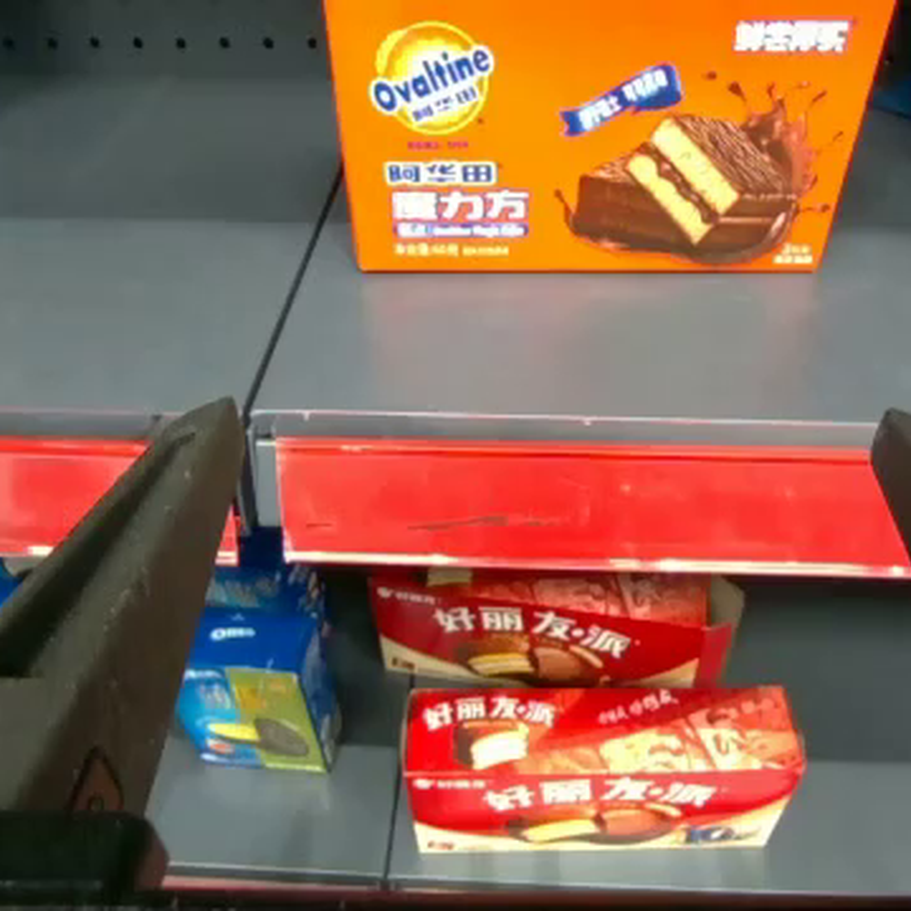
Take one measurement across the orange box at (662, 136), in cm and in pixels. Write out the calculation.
Physical size: about 18.5 cm
Edge pixels: (340, 136), (856, 136)
Apparent size = 856 - 340 = 516 px
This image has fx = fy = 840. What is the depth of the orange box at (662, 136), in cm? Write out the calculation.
Depth = focal length * physical size / apparent size = 840 * 18.5 / 516 = 30.1 cm
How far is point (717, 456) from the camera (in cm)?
26.5
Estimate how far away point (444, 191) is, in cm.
31.7
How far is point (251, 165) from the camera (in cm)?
40.3
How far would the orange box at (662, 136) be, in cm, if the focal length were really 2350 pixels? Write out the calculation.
Depth = focal length * physical size / apparent size = 2350 * 18.5 / 516 = 84.3 cm
